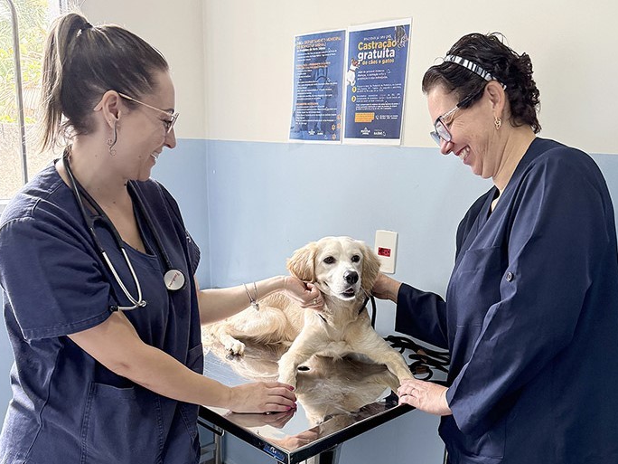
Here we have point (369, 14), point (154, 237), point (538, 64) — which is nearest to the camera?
point (154, 237)

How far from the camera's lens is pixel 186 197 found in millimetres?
2295

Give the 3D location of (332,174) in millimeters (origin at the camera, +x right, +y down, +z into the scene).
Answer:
(81, -196, 1811)

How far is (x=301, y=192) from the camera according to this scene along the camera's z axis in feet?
6.35

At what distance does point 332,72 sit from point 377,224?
1.69 feet

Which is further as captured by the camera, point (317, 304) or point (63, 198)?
point (317, 304)

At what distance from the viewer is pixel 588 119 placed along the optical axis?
48.6 inches

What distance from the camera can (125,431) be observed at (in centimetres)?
93

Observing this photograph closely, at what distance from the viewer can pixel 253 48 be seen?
205 cm

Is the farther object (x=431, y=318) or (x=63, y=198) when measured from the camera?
(x=431, y=318)

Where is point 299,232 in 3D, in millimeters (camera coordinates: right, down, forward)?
(-35, 3, 1970)

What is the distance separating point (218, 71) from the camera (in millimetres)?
2239

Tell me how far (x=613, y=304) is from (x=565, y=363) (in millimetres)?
133

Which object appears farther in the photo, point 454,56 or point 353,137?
point 353,137

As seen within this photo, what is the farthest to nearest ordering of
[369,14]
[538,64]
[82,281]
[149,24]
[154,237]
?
[149,24] > [369,14] > [538,64] > [154,237] > [82,281]

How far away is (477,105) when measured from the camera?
41.5 inches

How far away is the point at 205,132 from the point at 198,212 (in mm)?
347

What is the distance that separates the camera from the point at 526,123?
1064 millimetres

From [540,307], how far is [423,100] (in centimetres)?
81

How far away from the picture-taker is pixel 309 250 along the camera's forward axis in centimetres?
154

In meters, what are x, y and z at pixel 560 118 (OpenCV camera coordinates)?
(0.60, -0.27, 1.28)

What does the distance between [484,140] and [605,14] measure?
439mm

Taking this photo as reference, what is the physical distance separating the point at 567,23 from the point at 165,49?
1521 mm
